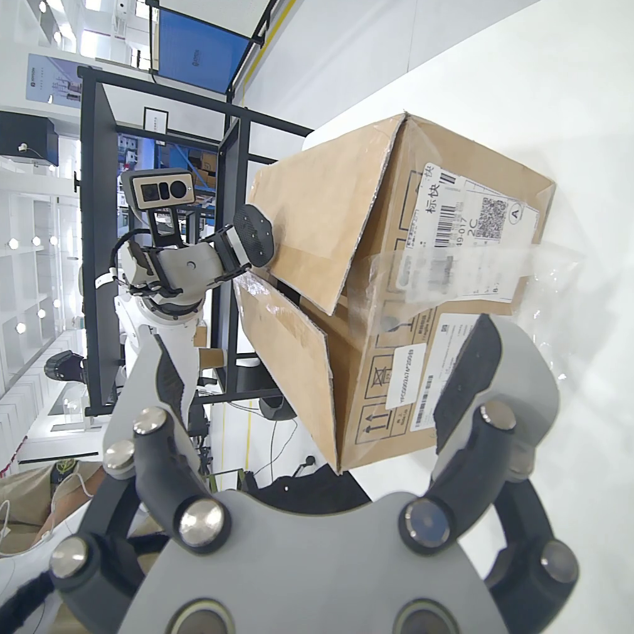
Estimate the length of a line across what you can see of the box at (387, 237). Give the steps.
Actual size ≈ 23.9 cm
Edges: (300, 418), (441, 127)
Size in the image = √((441 - 300)² + (418 - 127)²) = 323 px
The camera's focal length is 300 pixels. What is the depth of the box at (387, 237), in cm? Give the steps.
Depth = focal length · actual size / size in the image = 300 · 23.9 / 323 = 22.2 cm
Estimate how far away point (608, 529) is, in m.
0.205
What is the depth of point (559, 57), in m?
0.233
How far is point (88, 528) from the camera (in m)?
0.063
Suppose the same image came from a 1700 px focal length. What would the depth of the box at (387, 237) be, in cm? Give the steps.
Depth = focal length · actual size / size in the image = 1700 · 23.9 / 323 = 125.8 cm
